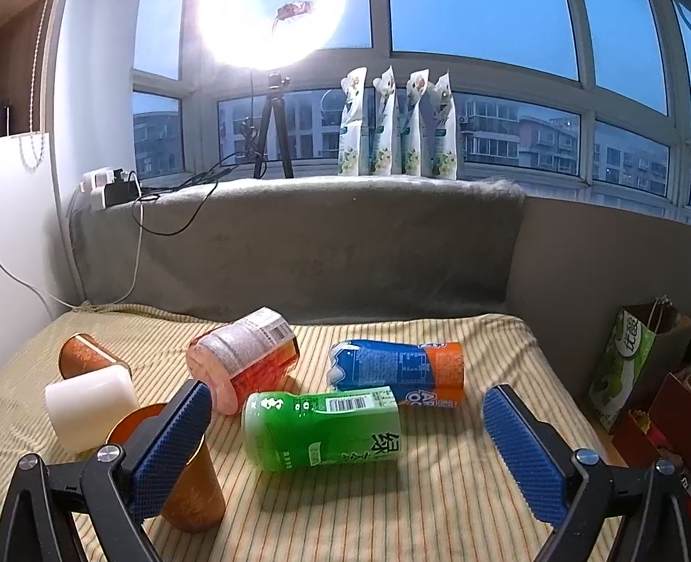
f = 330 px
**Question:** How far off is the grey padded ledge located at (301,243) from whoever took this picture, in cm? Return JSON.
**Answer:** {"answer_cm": 47.6}

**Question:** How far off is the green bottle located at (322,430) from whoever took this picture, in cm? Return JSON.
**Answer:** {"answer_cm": 21.5}

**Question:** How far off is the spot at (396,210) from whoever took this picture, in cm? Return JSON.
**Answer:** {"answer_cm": 45.2}

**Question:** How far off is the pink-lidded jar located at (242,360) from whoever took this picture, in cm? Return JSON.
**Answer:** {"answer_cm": 27.3}

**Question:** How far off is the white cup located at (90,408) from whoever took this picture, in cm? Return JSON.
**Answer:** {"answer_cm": 20.9}

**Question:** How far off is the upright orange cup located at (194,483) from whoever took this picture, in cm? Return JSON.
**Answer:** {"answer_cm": 15.8}

